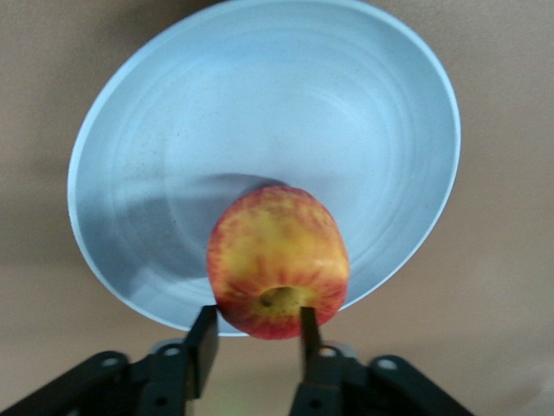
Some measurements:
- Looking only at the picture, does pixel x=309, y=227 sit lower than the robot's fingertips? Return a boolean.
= false
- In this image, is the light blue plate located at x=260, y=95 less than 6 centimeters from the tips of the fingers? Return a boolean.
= false
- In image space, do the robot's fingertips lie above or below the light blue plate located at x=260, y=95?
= below
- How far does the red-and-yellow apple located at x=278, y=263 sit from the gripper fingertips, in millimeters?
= 46
